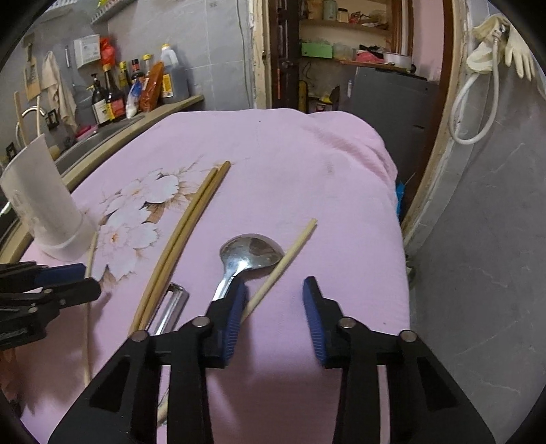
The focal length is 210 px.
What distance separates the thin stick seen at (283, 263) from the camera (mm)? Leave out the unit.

137

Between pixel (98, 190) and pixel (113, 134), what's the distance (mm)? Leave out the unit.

369

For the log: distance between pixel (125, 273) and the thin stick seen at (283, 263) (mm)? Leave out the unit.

134

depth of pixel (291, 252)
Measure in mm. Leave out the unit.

144

